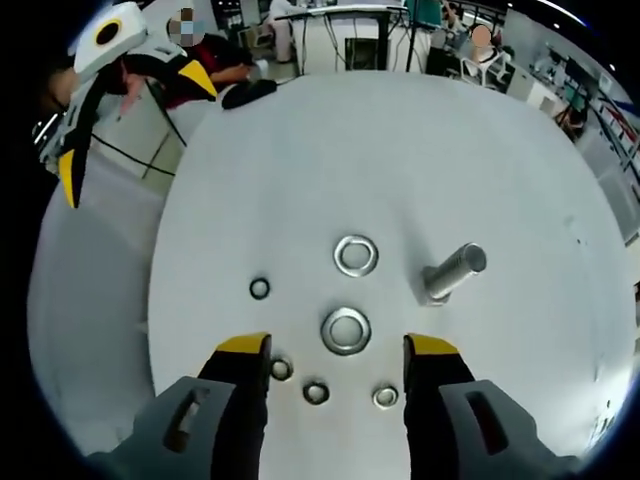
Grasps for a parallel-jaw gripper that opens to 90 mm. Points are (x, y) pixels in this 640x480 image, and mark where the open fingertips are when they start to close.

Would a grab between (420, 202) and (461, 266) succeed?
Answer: No

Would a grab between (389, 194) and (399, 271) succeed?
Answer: No

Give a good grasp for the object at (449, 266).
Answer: [[430, 239], [469, 310]]

